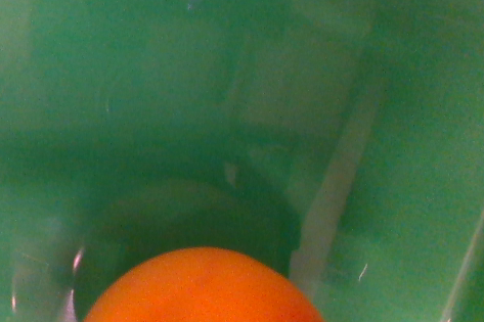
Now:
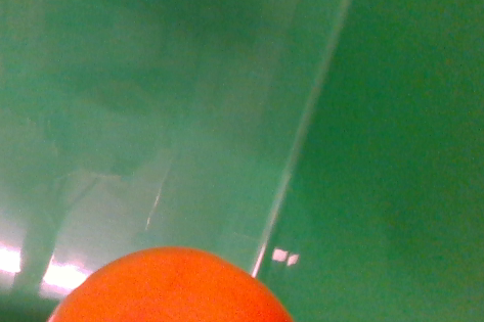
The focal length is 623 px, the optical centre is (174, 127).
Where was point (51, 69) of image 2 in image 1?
[110, 9]
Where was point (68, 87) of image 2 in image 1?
[137, 42]
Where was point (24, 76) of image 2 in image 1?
[63, 21]
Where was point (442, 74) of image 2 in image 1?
out of view
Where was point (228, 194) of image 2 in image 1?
[394, 224]
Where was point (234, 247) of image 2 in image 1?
[400, 310]
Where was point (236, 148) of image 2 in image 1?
[412, 148]
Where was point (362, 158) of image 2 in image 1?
out of view
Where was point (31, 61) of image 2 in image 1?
out of view
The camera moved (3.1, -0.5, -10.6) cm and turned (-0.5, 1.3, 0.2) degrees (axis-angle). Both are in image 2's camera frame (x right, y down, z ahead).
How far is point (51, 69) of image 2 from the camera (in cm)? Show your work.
Match in image 1: (110, 9)
Lens distortion: small
Without the rotation = (110, 9) rotated by (0.5, -1.3, -0.2) degrees = (95, 3)
Parallax in y = 3 − 69 = -66 px
Pixels from centre = 3 − 127 = -124 px
Depth = (focal length × move down − pixels from centre × move ahead) / parallax = (623 × (-0.5) − (-124) × (-10.6)) / (-66) = (-311.5 − 1314.4) / (-66) = -1625.9 / (-66) = 24.6 cm
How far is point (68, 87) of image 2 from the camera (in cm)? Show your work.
Match in image 1: (137, 42)
Lens distortion: small
Without the rotation = (137, 42) rotated by (0.5, -1.3, -0.2) degrees = (122, 36)
Parallax in x = 122 − 68 = 54 px
Pixels from centre = 122 − 174 = -52 px
Depth = (focal length × move right − pixels from centre × move ahead) / parallax = (623 × 3.1 − (-52) × (-10.6)) / 54 = (1931.3 − 551.2) / 54 = 1380.1 / 54 = 25.6 cm
